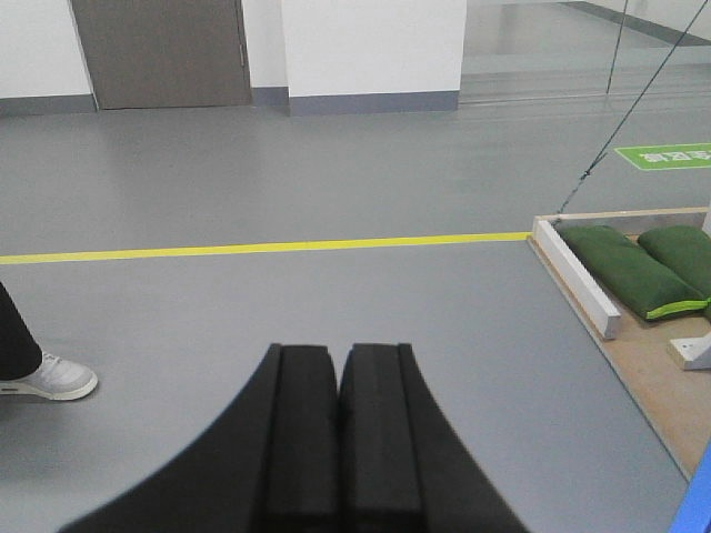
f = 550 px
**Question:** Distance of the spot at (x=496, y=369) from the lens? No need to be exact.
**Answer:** roughly 1.3 m

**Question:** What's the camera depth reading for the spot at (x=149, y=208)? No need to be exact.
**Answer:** roughly 2.2 m

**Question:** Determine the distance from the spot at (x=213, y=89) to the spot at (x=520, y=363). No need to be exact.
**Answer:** roughly 2.5 m

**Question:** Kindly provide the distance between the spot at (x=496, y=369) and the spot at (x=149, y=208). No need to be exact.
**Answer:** roughly 1.5 m

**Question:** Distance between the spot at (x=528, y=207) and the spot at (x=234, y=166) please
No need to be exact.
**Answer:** roughly 1.3 m

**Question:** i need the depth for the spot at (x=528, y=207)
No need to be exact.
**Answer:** roughly 2.1 m

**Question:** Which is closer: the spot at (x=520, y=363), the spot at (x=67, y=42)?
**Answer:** the spot at (x=520, y=363)

